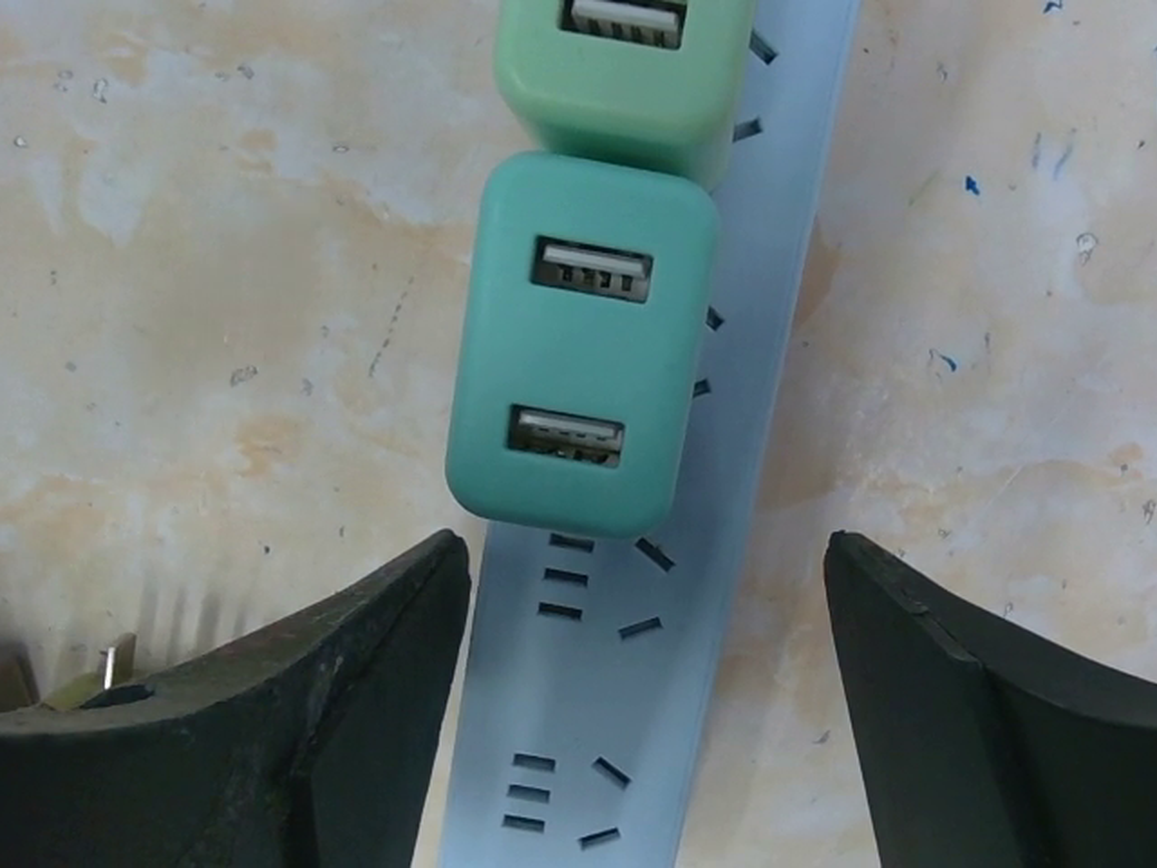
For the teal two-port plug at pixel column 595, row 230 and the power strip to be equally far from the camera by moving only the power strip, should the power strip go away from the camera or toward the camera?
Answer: Toward the camera
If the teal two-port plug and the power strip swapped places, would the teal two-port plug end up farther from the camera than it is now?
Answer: Yes
